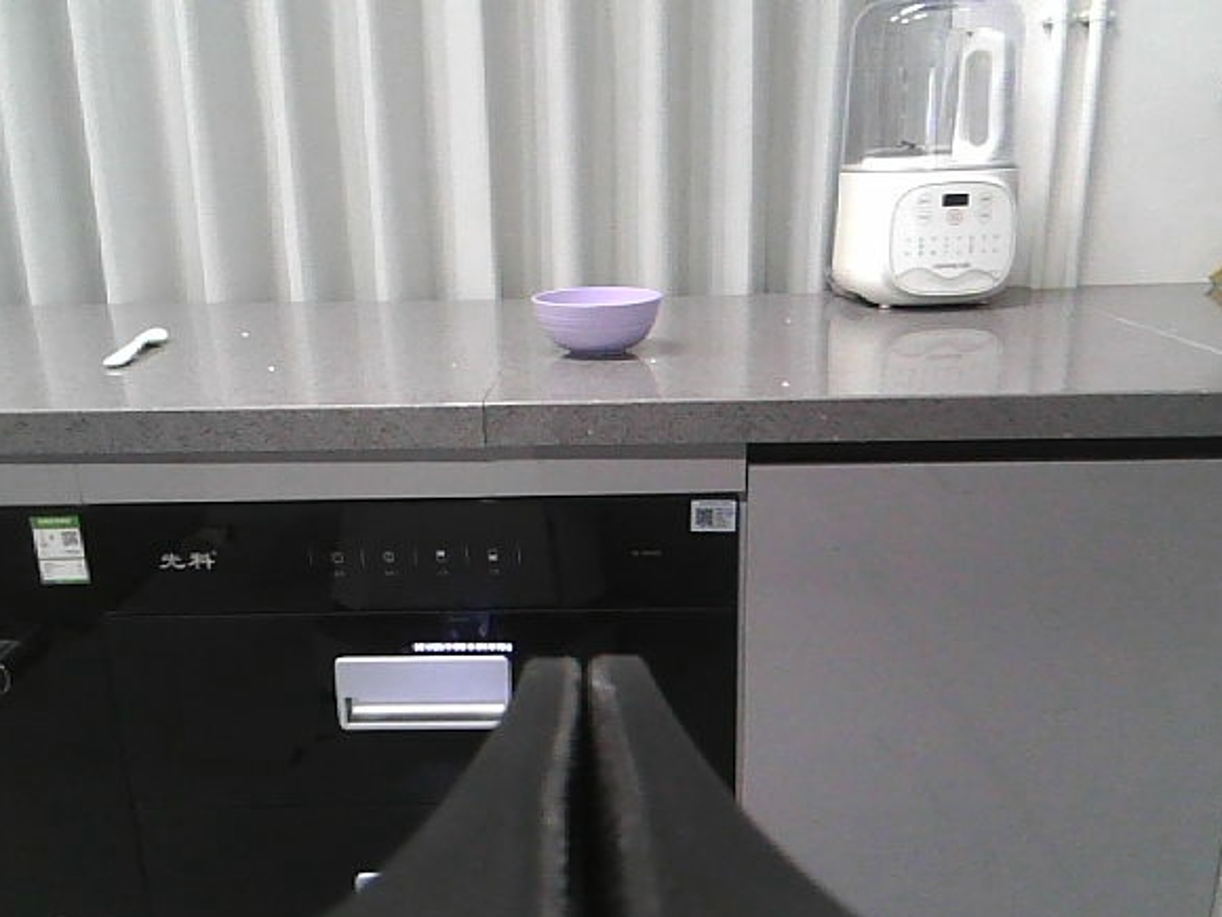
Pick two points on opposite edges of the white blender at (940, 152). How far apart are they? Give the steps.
Real span ≈ 23.0 cm
Edges: (842, 150), (1013, 155)
Apparent span = √((1013 − 842)² + (155 − 150)²) = 171 px
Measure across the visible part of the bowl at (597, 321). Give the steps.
Real span ≈ 11.4 cm
Edges: (540, 321), (654, 321)
Apparent span = 654 − 540 = 114 px
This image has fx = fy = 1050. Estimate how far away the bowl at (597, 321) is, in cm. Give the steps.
Distance = focal length × real span / apparent span = 1050 × 11.4 / 114 = 105.0 cm
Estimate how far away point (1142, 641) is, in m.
0.947
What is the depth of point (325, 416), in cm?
87.3
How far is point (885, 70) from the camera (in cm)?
135.8
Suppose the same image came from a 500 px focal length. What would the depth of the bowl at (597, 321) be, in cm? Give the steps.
Distance = focal length × real span / apparent span = 500 × 11.4 / 114 = 50.0 cm
